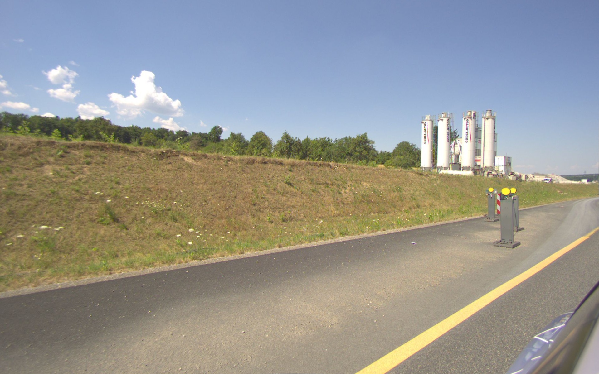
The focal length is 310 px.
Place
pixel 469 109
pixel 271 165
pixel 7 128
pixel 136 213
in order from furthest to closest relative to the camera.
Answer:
pixel 469 109 → pixel 271 165 → pixel 7 128 → pixel 136 213

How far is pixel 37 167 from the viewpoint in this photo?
30.6 ft

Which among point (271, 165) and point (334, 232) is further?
point (271, 165)

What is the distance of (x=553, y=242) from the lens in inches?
329

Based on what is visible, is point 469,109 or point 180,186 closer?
point 180,186

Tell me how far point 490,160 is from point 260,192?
259 ft

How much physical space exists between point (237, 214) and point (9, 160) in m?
6.92

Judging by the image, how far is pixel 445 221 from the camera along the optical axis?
534 inches

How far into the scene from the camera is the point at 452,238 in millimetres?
8888

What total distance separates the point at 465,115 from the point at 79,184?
3317 inches

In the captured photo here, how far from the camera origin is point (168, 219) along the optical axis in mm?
9757

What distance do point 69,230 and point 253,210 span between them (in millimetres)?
5776

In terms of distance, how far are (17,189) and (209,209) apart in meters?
5.21

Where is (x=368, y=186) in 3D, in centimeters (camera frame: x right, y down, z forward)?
(441, 18, 1874)

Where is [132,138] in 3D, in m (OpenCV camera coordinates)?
(-6.54, -1.73, 12.39)

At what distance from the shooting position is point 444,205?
69.4 ft

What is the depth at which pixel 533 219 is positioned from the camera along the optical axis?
45.8 feet

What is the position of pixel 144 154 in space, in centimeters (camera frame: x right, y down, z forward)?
(-592, -109, 1216)

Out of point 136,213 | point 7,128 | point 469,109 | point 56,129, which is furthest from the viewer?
point 469,109

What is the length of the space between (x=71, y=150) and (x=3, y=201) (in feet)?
10.2

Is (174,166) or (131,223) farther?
(174,166)

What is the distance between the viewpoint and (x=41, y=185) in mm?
8807

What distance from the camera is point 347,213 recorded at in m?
14.8
